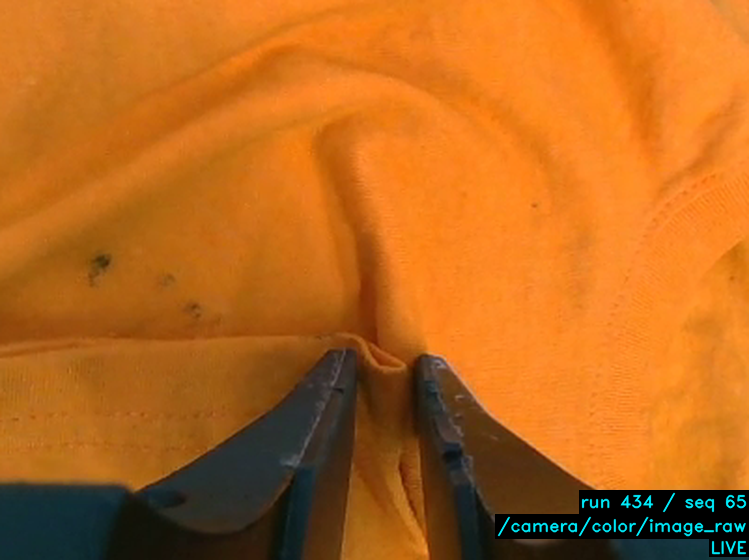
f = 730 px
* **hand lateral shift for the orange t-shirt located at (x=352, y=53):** Left: 6 mm
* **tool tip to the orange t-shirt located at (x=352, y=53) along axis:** 52 mm
